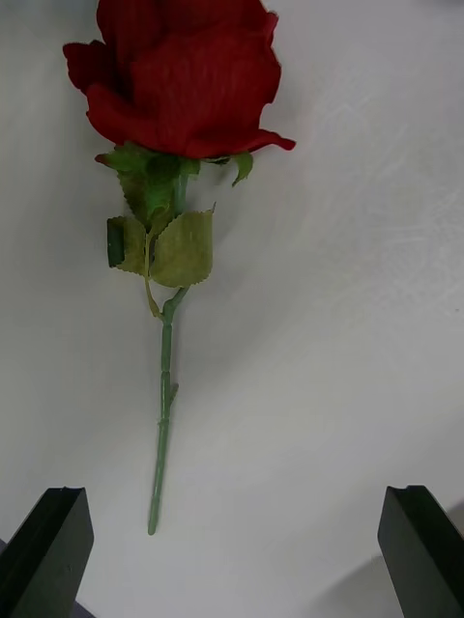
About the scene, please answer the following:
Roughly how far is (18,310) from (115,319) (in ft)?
0.213

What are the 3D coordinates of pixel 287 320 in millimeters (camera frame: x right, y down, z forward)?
(33, 5, 207)

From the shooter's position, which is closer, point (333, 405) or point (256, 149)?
point (256, 149)

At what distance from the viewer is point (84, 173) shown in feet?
0.671

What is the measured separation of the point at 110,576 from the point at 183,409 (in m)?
0.165

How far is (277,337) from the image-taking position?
211mm

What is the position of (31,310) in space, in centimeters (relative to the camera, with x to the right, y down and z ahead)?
(-12.1, 0.0, 23.4)

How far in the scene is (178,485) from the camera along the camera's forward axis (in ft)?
0.825

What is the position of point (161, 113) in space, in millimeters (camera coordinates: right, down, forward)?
(-24, -71, 136)

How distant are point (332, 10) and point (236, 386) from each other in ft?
0.627

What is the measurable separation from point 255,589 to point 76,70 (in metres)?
0.322

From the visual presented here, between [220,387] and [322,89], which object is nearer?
[322,89]

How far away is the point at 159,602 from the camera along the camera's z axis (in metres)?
0.286

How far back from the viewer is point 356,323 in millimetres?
202

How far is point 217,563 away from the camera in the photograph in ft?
0.870

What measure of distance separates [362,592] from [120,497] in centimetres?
17.5

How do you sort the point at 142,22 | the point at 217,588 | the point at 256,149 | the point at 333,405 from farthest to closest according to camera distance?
the point at 217,588 > the point at 333,405 > the point at 256,149 > the point at 142,22

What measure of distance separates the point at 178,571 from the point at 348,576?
119 mm

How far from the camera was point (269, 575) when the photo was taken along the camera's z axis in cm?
26.0

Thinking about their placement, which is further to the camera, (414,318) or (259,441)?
(259,441)

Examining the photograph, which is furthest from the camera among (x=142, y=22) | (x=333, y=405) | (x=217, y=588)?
(x=217, y=588)

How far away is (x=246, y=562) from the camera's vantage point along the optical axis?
0.853 feet

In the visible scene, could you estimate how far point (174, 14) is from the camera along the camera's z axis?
0.417 ft
